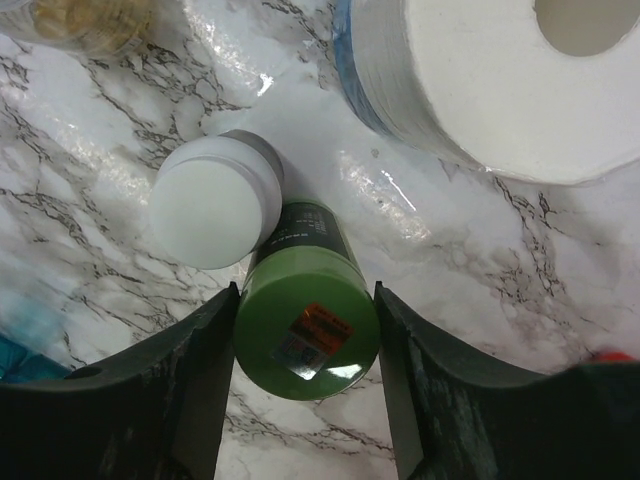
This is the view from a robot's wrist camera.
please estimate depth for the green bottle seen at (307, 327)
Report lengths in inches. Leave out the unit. 5.0
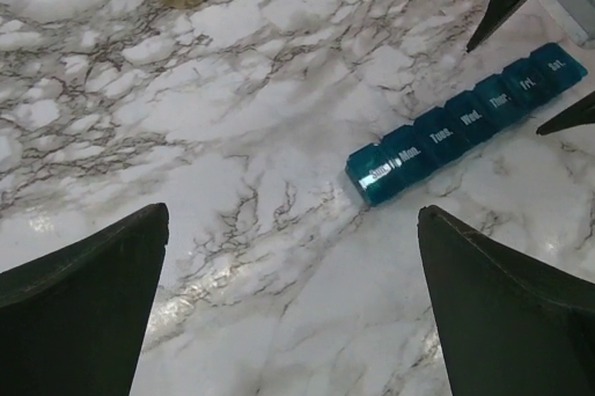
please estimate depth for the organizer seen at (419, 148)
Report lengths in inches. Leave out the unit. 12.7
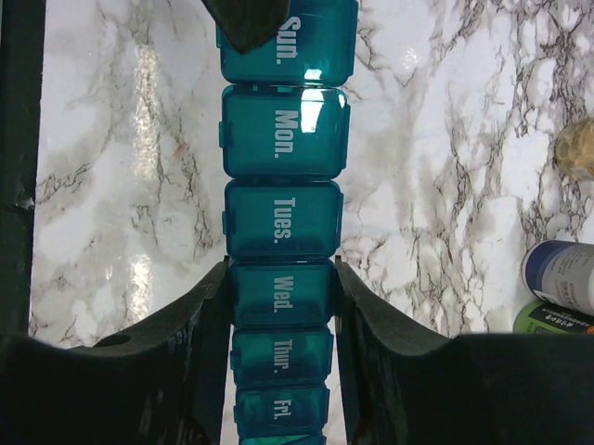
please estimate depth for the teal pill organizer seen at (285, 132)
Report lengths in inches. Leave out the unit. 4.4
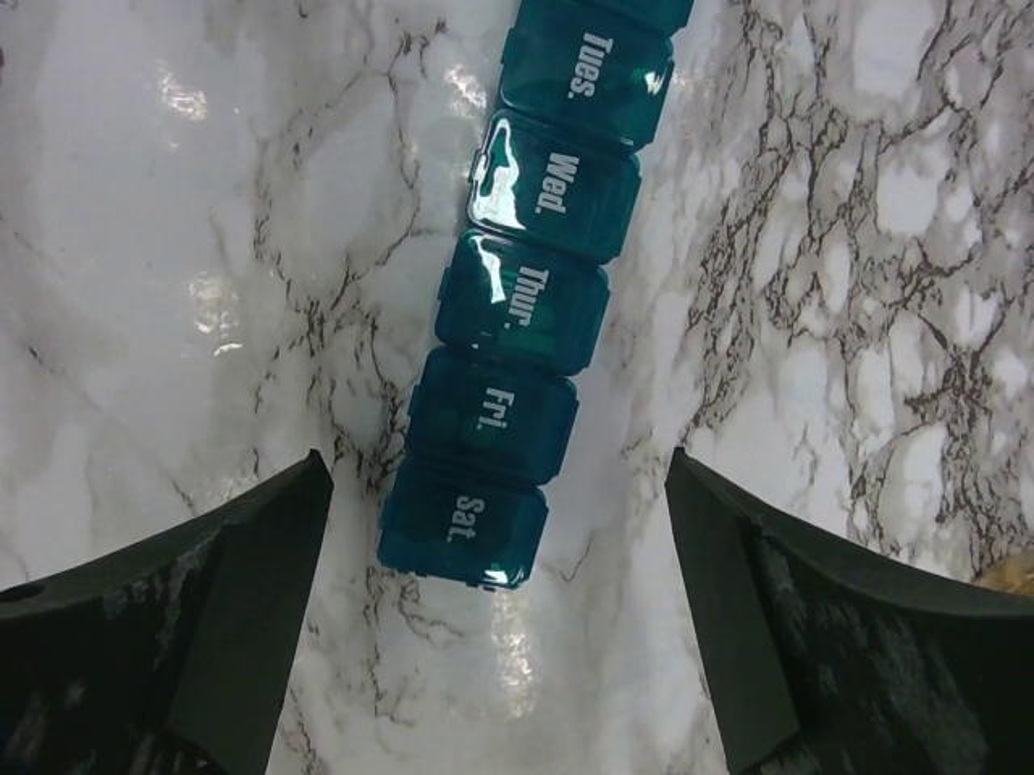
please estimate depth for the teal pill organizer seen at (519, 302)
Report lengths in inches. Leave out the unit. 6.1
